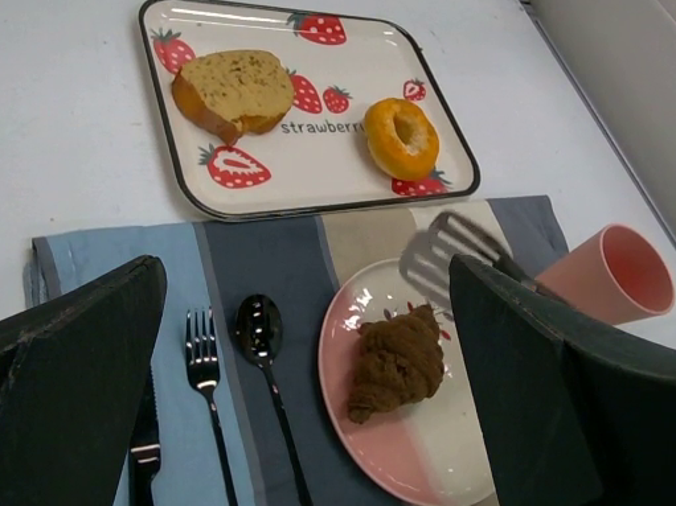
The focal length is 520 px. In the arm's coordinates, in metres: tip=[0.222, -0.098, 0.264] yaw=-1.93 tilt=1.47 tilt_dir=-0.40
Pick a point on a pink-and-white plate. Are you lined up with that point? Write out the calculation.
Pink-and-white plate: pixel (429, 465)
Spot straight below the gripper: (163, 420)
Error right in the picture ≈ 0.209 m
Error up in the picture ≈ -0.019 m
Picture right, in the arm's axes = (cos(yaw), sin(yaw)) = (cos(-1.93), sin(-1.93)) = (-0.352, -0.936)
Picture up, in the arm's axes = (-sin(yaw), cos(yaw)) = (0.936, -0.352)
Move = error right · picture right + error up · picture up = 0.209 · (-0.352, -0.936) + (-0.019) · (0.936, -0.352) = (-0.091, -0.189) m
Target = tip + move = (0.222, -0.098) + (-0.091, -0.189) = (0.131, -0.287) m
Length of the move = √((-0.091)² + (-0.189)²) = 0.210 m
Lined up (within 0.02 m)? 0.210 ≥ 0.02, so no
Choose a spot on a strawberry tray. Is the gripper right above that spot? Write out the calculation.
Strawberry tray: pixel (323, 167)
Spot straight below the gripper: (163, 420)
Error right in the picture ≈ 0.117 m
Error up in the picture ≈ 0.249 m
Picture right, in the arm's axes = (cos(yaw), sin(yaw)) = (cos(-1.93), sin(-1.93)) = (-0.352, -0.936)
Picture up, in the arm's axes = (-sin(yaw), cos(yaw)) = (0.936, -0.352)
Move = error right · picture right + error up · picture up = 0.117 · (-0.352, -0.936) + 0.249 · (0.936, -0.352) = (0.192, -0.197) m
Target = tip + move = (0.222, -0.098) + (0.192, -0.197) = (0.414, -0.295) m
Length of the move = √(0.192² + (-0.197)²) = 0.275 m
Lined up (within 0.02 m)? 0.275 ≥ 0.02, so no
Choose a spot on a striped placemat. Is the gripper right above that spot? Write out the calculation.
Striped placemat: pixel (283, 254)
Spot straight below the gripper: (163, 420)
Error right in the picture ≈ 0.078 m
Error up in the picture ≈ 0.142 m
Picture right, in the arm's axes = (cos(yaw), sin(yaw)) = (cos(-1.93), sin(-1.93)) = (-0.352, -0.936)
Picture up, in the arm's axes = (-sin(yaw), cos(yaw)) = (0.936, -0.352)
Move = error right · picture right + error up · picture up = 0.078 · (-0.352, -0.936) + 0.142 · (0.936, -0.352) = (0.105, -0.123) m
Target = tip + move = (0.222, -0.098) + (0.105, -0.123) = (0.327, -0.221) m
Length of the move = √(0.105² + (-0.123)²) = 0.162 m
Lined up (within 0.02 m)? 0.162 ≥ 0.02, so no
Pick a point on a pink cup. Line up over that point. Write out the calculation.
Pink cup: pixel (606, 274)
Spot straight below the gripper: (163, 420)
Error right in the picture ≈ 0.327 m
Error up in the picture ≈ 0.120 m
Picture right, in the arm's axes = (cos(yaw), sin(yaw)) = (cos(-1.93), sin(-1.93)) = (-0.352, -0.936)
Picture up, in the arm's axes = (-sin(yaw), cos(yaw)) = (0.936, -0.352)
Move = error right · picture right + error up · picture up = 0.327 · (-0.352, -0.936) + 0.120 · (0.936, -0.352) = (-0.003, -0.348) m
Target = tip + move = (0.222, -0.098) + (-0.003, -0.348) = (0.219, -0.446) m
Length of the move = √((-0.003)² + (-0.348)²) = 0.348 m
Lined up before moving (within 0.02 m)? 0.348 ≥ 0.02, so no
